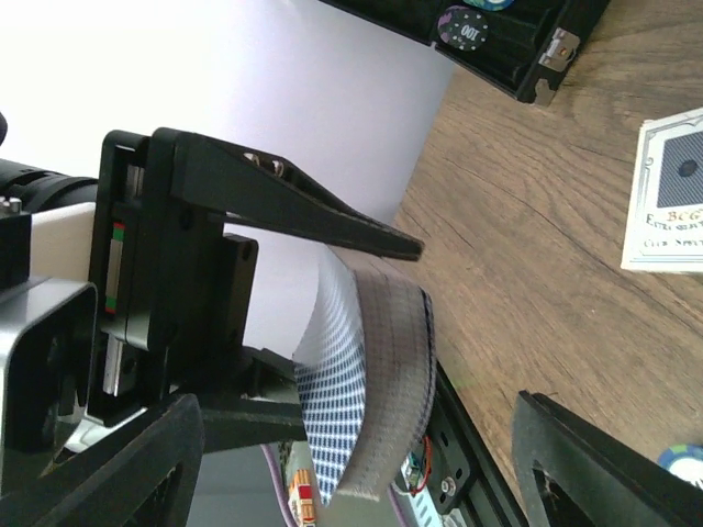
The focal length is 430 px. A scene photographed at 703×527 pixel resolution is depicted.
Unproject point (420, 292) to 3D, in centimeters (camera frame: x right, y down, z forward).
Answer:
(1.7, 0.7, 10.2)

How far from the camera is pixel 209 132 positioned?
1.796 ft

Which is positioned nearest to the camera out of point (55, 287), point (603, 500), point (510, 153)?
point (603, 500)

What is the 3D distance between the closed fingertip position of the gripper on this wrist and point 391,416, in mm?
13

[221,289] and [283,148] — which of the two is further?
[283,148]

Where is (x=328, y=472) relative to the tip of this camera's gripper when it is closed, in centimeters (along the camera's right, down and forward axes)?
(-0.7, 2.1, 1.8)

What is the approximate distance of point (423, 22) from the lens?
501mm

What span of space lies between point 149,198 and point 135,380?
6.7 centimetres

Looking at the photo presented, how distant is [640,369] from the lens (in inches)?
10.00

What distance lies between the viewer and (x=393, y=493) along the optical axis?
18.95 inches

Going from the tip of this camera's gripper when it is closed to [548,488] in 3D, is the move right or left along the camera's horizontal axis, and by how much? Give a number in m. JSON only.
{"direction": "right", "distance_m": 0.036}

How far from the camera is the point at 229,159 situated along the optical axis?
125mm

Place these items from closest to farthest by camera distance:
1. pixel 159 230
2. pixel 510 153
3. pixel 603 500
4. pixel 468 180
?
pixel 603 500
pixel 159 230
pixel 510 153
pixel 468 180

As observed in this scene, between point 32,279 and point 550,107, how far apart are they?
0.383 meters

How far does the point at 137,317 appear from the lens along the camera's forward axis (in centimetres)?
13.5

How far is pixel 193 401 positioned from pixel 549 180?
33.7 centimetres

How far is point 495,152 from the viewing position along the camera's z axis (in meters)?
0.421

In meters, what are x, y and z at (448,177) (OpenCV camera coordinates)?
(0.115, -0.100, 0.496)

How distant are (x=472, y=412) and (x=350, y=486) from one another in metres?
0.311

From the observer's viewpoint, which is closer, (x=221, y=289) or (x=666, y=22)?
(x=221, y=289)

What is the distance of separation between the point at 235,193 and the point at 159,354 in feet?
0.215

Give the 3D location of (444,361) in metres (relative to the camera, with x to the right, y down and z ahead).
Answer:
(0.098, 0.102, 0.443)

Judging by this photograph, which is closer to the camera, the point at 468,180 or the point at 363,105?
the point at 468,180

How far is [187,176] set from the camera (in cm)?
12.6

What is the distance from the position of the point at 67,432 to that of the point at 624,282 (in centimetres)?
30.1

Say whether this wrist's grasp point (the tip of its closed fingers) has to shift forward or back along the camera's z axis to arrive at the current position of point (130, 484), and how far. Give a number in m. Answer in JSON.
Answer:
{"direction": "back", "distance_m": 0.028}

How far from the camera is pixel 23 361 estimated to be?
0.083 m
